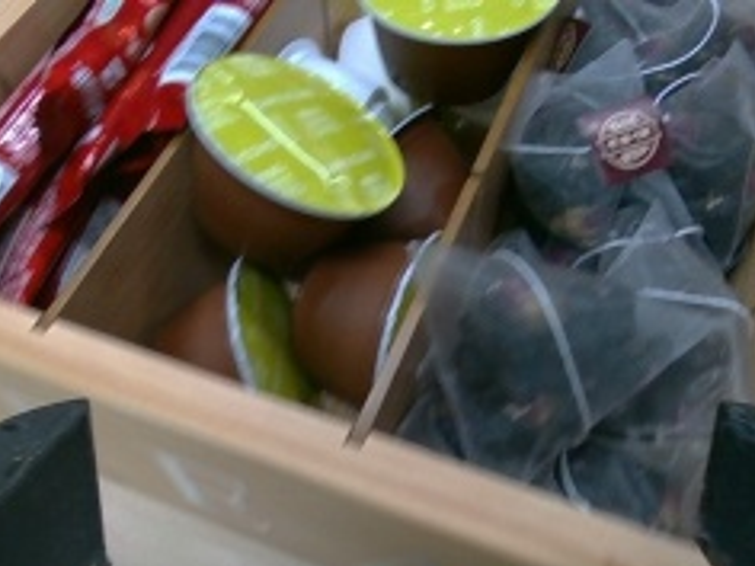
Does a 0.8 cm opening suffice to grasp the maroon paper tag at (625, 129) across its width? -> No
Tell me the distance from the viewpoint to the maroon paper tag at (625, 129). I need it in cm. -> 17.6 cm
